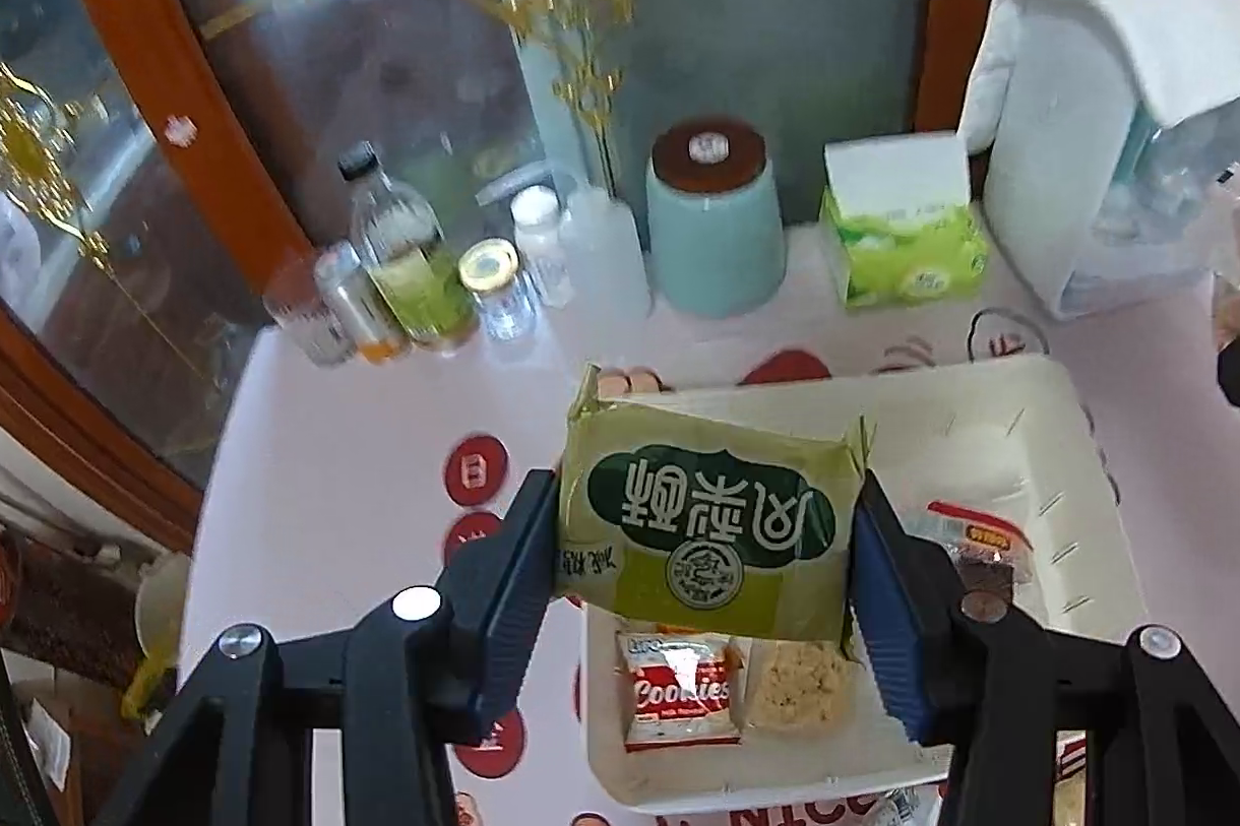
<question>If detections are sorted by top-left-origin y in descending order, which comes first, the dark-wrapped bar or the teal canister?</question>
<answer>The dark-wrapped bar</answer>
<question>If sunlight bounced off a mirror at the dark-wrapped bar and landed on the teal canister, which way in the frame would the reflected light travel, right or left?</question>
<answer>Left</answer>
<question>Which way must the camera pan, right or left, for the dark-wrapped bar to arrive at the middle of the frame?</question>
<answer>Right</answer>
<question>If the arm drove the camera straight at either of the green pastry packet at (709, 517) or the pale crumbly snack at the same speed, which would leave more time to stop before impact?</question>
<answer>The pale crumbly snack</answer>
<question>A horizontal line sweeps up the photo from the bottom edge. Which of the teal canister or the green pastry packet at (709, 517) does it touch first?</question>
<answer>The green pastry packet</answer>
<question>If a fog effect that thickens with distance were added to this image, which of the dark-wrapped bar or the green pastry packet at (709, 517) would look more washed out?</question>
<answer>The dark-wrapped bar</answer>
